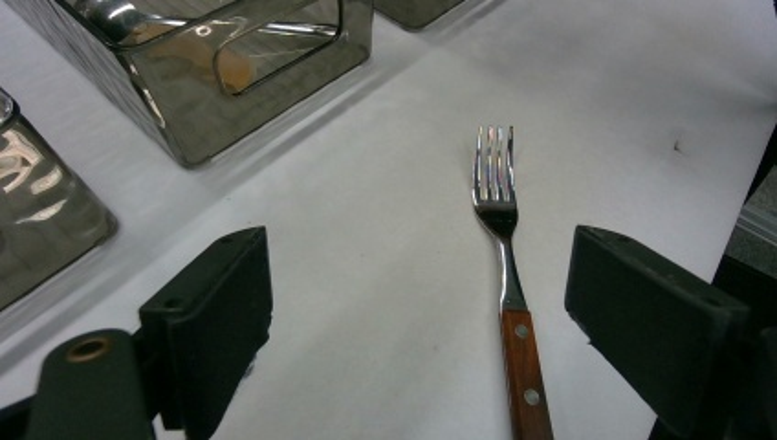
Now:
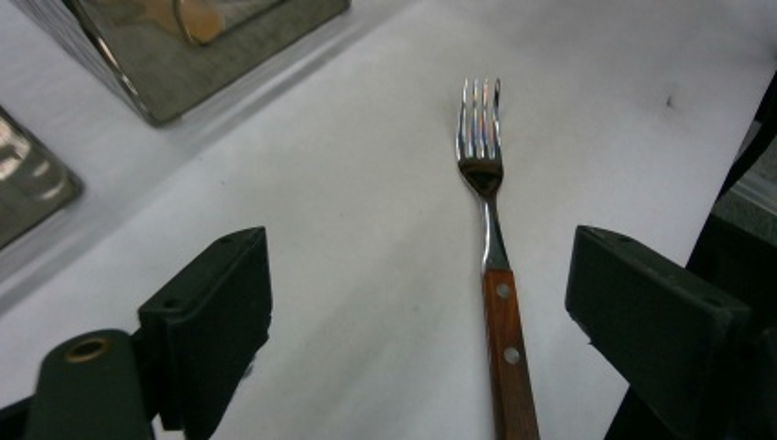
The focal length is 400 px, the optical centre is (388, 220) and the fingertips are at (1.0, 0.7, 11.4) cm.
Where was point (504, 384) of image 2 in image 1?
[525, 428]
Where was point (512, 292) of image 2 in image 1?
[530, 333]
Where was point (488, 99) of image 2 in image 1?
[502, 145]
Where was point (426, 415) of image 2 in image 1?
out of view
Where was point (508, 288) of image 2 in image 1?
[526, 329]
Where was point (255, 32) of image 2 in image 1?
[283, 81]
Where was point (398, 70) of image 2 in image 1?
[416, 117]
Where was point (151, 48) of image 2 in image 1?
[188, 97]
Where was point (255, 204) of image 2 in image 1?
[280, 243]
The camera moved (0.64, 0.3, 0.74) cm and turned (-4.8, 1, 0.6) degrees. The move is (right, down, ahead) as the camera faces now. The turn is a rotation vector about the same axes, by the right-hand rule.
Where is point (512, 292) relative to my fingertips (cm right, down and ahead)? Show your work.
Match in image 1: (530, 333)
Lens distortion: small
Corrected for the turn = (530, 333) rotated by (4.8, -1, -0.6) degrees = (520, 296)
Parallax in x = 520 - 512 = 8 px, too small to triangulate
Depth ≈ 17.1 cm
Right of the camera = (x - centre x) × depth / focal length = (512 - 388) × 17.1 / 400 = 5.3 cm
Down from the camera = (y - centre y) × depth / focal length = (292 - 220) × 17.1 / 400 = 3.1 cm
Offset = (right, down, depth) - fingertips = (5.3, 3.1, 17.1) - (1.0, 0.7, 11.4) = (4.3, 2.4, 5.7) cm
If I closed now, would that point be between the fingertips? no
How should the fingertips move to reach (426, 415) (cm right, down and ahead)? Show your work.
Match in image 1: out of view, so can't triangulate
Depth ≈ 15.5 cm
Right of the camera = (x - centre x) × depth / focal length = (426 - 388) × 15.5 / 400 = 1.5 cm
Down from the camera = (y - centre y) × depth / focal length = (415 - 220) × 15.5 / 400 = 7.6 cm
Offset = (right, down, depth) - fingertips = (1.5, 7.6, 15.5) - (1.0, 0.7, 11.4) = (0.5, 6.9, 4.1) cm
If I closed now, would that point be between the fingertips? no
